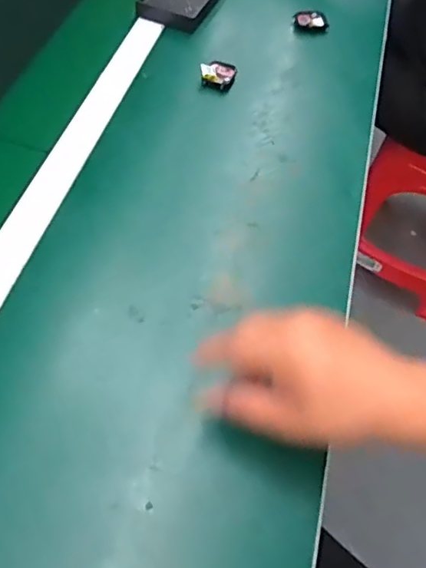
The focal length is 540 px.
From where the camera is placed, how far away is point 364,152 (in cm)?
60.7

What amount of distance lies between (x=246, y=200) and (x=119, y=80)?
23.8cm

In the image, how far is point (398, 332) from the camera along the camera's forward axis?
4.380ft

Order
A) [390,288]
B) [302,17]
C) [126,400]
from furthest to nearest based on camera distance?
[390,288]
[302,17]
[126,400]

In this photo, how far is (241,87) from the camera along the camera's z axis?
0.653 m

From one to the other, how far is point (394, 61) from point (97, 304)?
77.9cm

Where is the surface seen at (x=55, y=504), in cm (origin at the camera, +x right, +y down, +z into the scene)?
(-11.7, 16.0, 40.8)

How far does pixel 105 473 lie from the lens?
0.422 metres

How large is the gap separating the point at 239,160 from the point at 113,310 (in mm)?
232

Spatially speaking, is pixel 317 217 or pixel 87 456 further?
pixel 317 217

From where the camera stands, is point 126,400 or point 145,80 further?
point 145,80

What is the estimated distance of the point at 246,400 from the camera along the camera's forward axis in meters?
0.381

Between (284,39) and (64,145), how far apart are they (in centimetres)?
34.8

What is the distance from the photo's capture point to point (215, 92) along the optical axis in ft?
2.124

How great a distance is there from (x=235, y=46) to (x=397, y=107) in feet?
1.478

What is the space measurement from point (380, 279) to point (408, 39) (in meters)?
0.565

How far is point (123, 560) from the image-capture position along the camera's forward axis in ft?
1.297

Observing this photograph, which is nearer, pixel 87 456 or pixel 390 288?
pixel 87 456

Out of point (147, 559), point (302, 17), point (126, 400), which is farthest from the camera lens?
point (302, 17)

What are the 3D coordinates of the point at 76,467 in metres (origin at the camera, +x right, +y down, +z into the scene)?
(-0.105, 0.138, 0.421)

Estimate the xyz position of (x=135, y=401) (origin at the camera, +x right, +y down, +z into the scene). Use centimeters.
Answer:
(-6.5, 9.5, 45.0)

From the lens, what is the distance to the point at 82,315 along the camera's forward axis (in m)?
0.474

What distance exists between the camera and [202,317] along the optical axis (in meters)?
0.486
